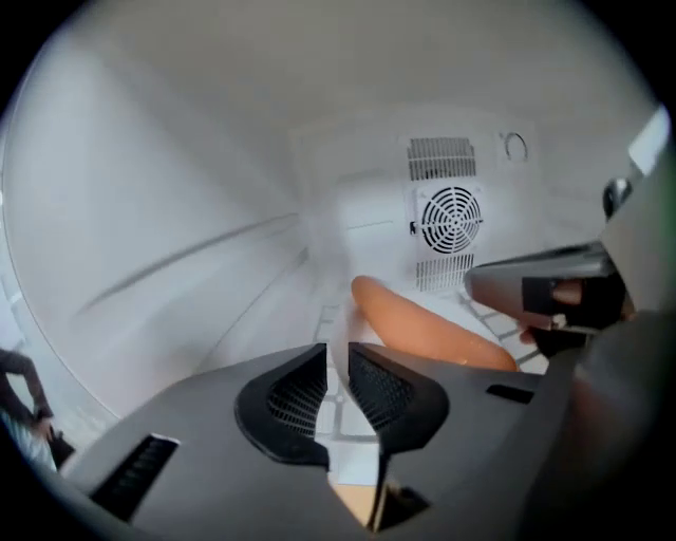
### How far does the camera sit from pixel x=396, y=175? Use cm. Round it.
16

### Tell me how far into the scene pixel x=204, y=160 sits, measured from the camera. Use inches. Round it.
2

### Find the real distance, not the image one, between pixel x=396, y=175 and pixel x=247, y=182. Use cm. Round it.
15

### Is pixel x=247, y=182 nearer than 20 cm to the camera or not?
Yes.

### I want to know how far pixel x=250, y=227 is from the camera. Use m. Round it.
0.09

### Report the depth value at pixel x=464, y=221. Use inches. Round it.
6

